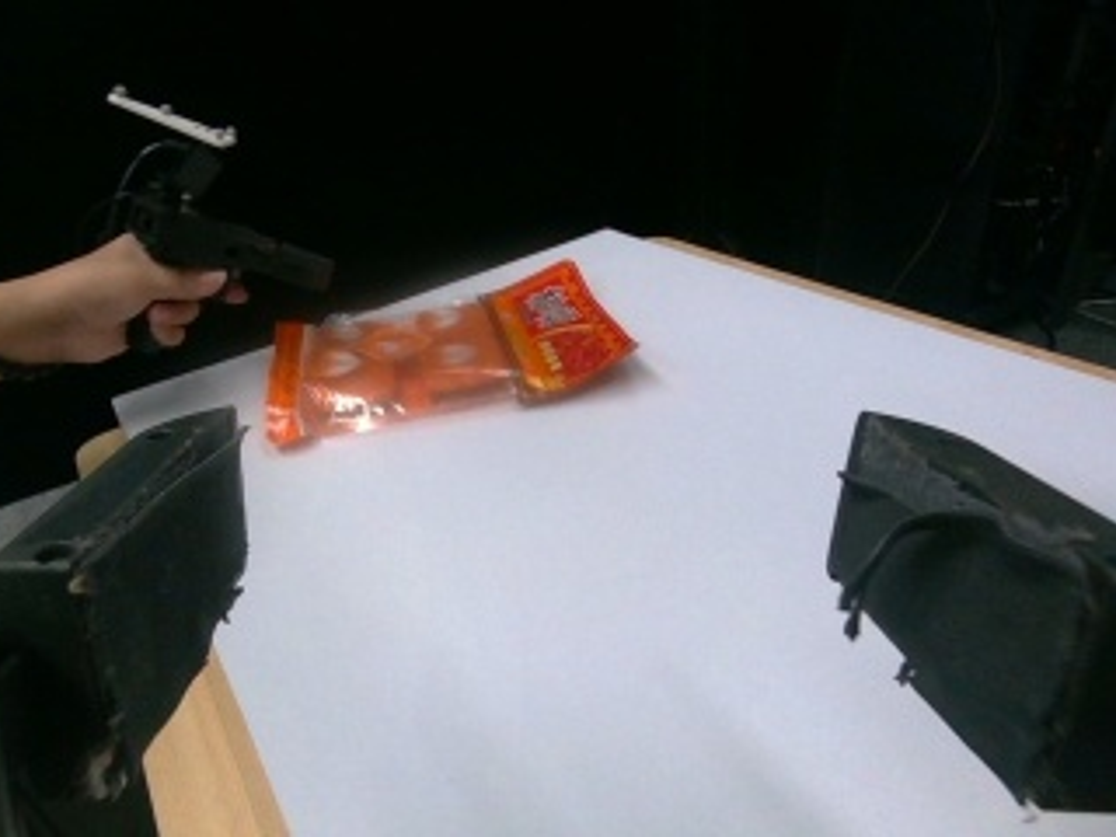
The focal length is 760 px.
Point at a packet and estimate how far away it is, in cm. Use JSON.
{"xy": [517, 343], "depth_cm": 55.1}
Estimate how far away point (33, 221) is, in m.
1.10
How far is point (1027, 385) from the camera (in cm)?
44.5
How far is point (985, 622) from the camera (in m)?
0.07
